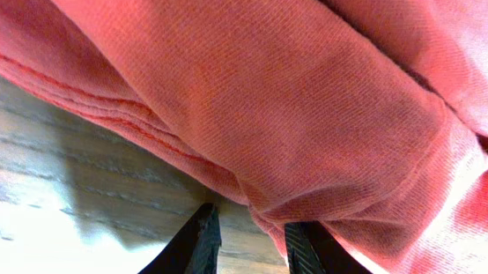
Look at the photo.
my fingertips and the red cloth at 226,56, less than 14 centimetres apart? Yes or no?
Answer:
Yes
